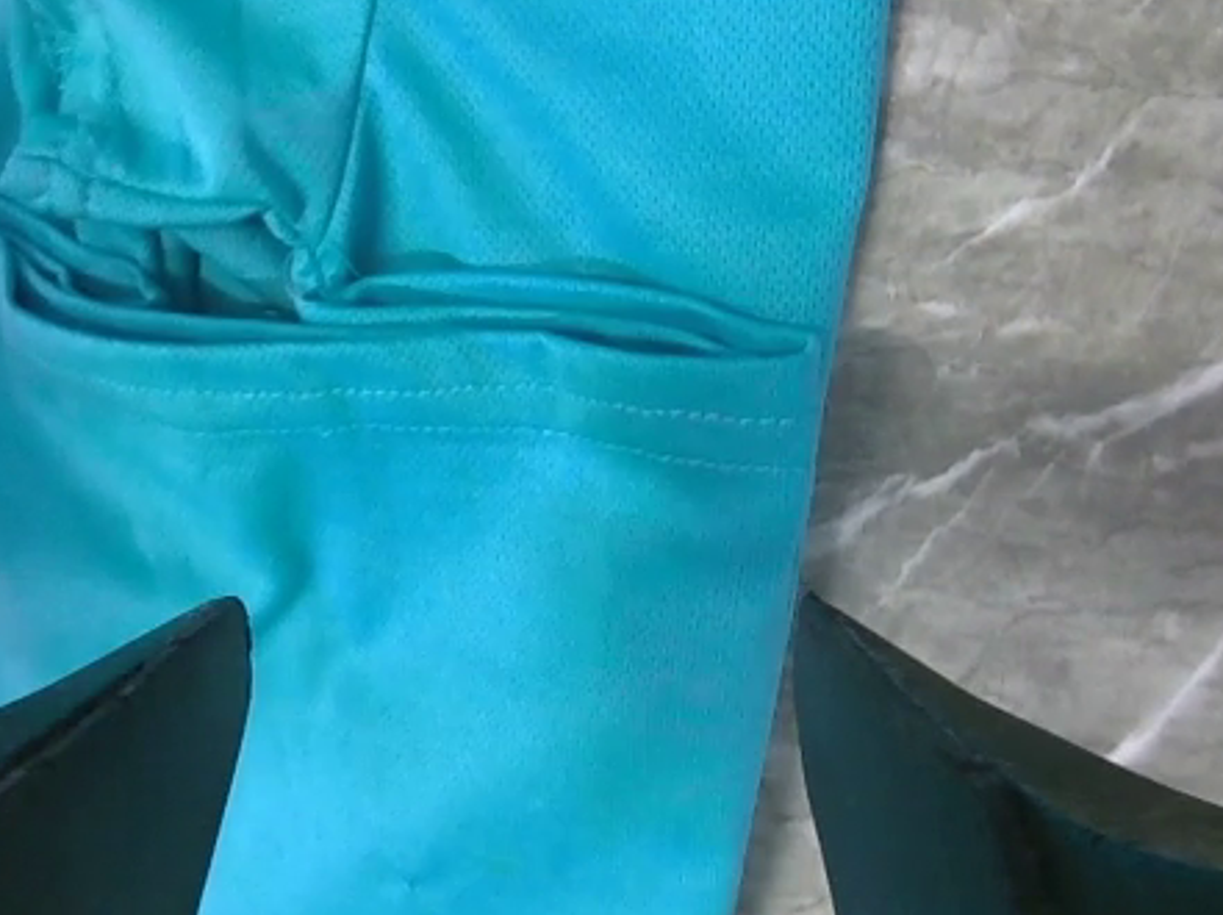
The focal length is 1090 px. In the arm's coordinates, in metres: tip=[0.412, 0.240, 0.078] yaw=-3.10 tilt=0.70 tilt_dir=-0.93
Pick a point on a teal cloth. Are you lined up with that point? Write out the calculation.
Teal cloth: at (350, 217)
Spot straight below the gripper: (635, 529)
Gap right in the picture ≈ -0.056 m
Gap up in the picture ≈ 0.050 m
Picture right, in the arm's axes = (cos(yaw), sin(yaw)) = (cos(-3.10), sin(-3.10)) = (-0.999, -0.042)
Picture up, in the arm's axes = (-sin(yaw), cos(yaw)) = (0.042, -0.999)
Move = gap right * picture right + gap up * picture up = -0.056 * (-0.999, -0.042) + 0.050 * (0.042, -0.999) = (0.058, -0.048) m
New position = tip + move = (0.412, 0.240) + (0.058, -0.048) = (0.470, 0.192) m
Distance to move = sqrt(0.058^2 + (-0.048)^2) = 0.075 m
Lined up (within 0.02 m)? 0.075 >= 0.02, so no
